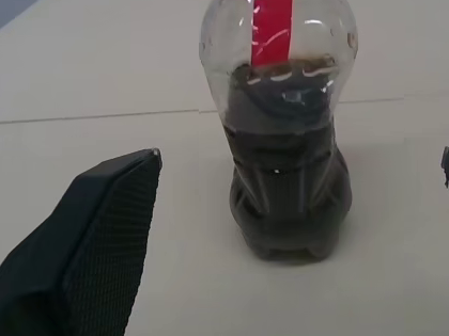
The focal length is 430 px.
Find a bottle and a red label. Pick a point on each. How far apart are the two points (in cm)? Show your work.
Bottle: at (280, 32), depth ≈ 14.0 cm
Red label: at (273, 3), depth ≈ 13.8 cm
Gap across the image ≈ 0.9 cm
Depth gap = 14.0 − 13.8 = 0.2 cm
Distance = √(gap across the image² + depth gap²) = √(0.9² + 0.2²) = 0.9 cm
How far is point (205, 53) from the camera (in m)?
0.16
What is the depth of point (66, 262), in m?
0.06
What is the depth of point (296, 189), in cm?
16.8
